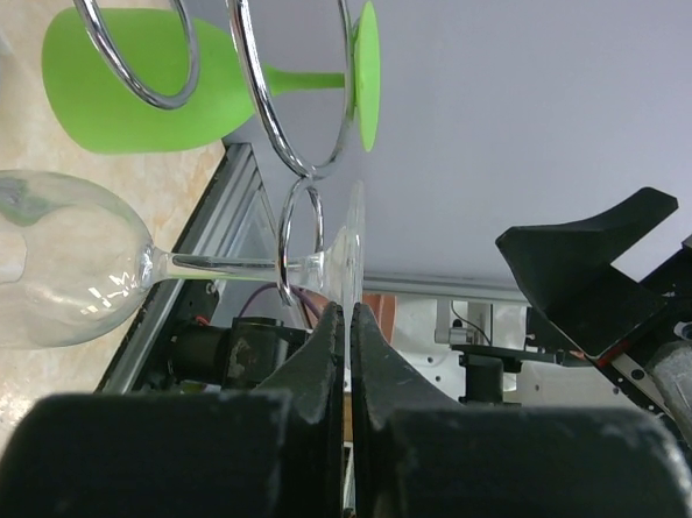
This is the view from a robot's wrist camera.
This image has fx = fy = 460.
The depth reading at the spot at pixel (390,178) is 67cm.
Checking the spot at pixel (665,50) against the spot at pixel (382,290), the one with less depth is the spot at pixel (665,50).
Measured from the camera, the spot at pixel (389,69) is 54cm away.
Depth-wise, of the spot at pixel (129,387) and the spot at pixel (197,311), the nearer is the spot at pixel (129,387).
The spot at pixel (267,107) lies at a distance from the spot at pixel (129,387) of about 39cm.
